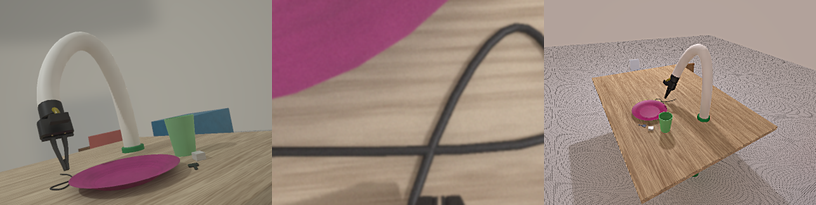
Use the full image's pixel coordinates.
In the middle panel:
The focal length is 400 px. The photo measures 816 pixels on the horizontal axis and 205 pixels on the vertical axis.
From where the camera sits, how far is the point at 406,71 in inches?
6.28

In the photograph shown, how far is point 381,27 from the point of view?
0.143 meters

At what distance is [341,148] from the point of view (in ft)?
0.489

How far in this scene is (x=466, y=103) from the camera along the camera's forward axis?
6.08 inches

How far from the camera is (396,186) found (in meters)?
0.148

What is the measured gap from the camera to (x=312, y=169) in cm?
15.2
